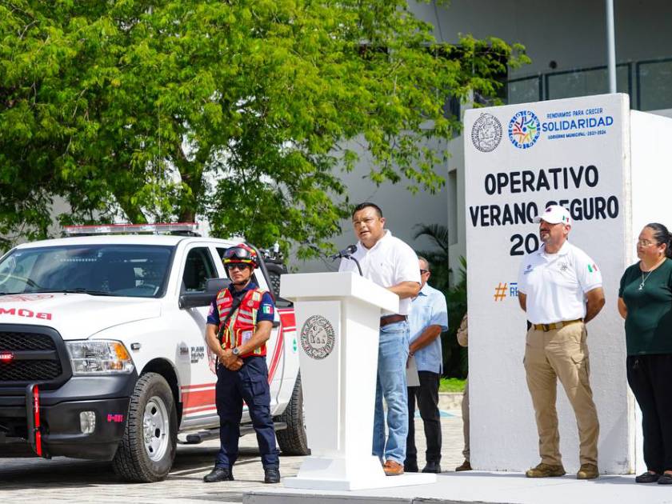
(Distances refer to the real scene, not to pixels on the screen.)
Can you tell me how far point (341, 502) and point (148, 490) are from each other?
247cm

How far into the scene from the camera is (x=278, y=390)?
12.7 metres

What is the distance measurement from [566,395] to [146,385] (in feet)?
10.9

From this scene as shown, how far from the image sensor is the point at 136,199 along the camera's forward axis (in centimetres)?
2045

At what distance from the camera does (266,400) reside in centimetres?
1093

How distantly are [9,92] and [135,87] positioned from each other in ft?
10.7

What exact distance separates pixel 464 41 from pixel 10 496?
19.2m

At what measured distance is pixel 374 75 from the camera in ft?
82.0

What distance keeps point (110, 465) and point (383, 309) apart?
15.7 ft

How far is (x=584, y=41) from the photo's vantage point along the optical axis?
35.0 meters

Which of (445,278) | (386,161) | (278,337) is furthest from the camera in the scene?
(445,278)

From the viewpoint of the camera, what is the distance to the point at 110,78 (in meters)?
20.3

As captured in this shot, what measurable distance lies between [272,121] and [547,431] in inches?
491

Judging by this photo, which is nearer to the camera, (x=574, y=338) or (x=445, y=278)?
(x=574, y=338)

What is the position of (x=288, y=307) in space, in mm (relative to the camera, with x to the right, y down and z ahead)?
(-466, 544, 13130)

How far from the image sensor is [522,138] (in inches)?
418

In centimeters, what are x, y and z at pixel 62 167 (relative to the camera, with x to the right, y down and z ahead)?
(-432, -133, 2114)

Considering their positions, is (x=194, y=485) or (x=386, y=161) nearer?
(x=194, y=485)

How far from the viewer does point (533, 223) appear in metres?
10.6

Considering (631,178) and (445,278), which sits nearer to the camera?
(631,178)

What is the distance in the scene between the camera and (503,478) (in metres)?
9.91

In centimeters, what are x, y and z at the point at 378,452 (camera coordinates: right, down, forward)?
(31, 147, 984)

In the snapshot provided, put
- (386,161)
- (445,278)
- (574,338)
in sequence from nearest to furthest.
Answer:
(574,338), (386,161), (445,278)
